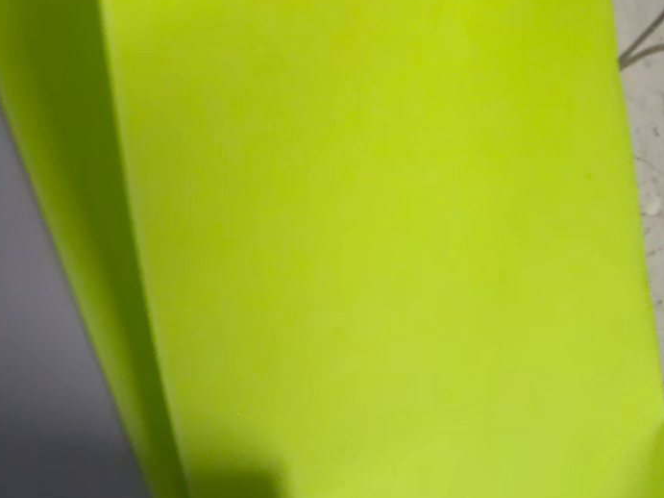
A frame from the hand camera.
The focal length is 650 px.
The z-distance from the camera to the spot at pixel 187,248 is 8.2 cm.
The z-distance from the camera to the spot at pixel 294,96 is 8.2 cm.
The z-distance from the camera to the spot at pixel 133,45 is 6.9 cm.
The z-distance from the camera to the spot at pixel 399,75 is 9.0 cm.
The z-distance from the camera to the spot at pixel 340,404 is 10.1 cm.
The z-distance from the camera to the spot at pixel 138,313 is 8.1 cm.
